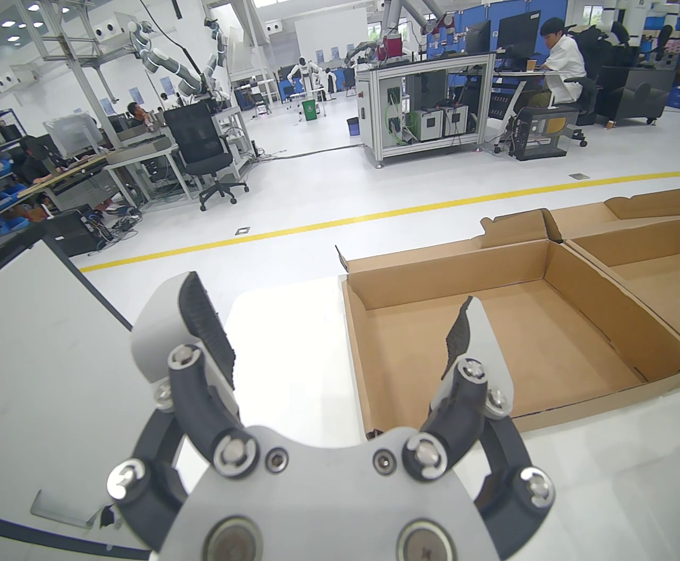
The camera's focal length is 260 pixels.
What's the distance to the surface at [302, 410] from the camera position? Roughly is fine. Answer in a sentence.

I'd estimate 0.3 metres.

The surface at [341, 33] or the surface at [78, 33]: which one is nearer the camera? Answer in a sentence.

Pretty sure it's the surface at [78, 33].

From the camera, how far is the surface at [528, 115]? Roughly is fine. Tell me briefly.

Maybe 2.4 metres.

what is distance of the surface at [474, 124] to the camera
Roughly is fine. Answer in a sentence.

That's 2.8 metres.

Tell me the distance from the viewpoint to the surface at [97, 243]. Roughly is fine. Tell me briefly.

Looks like 2.7 metres.

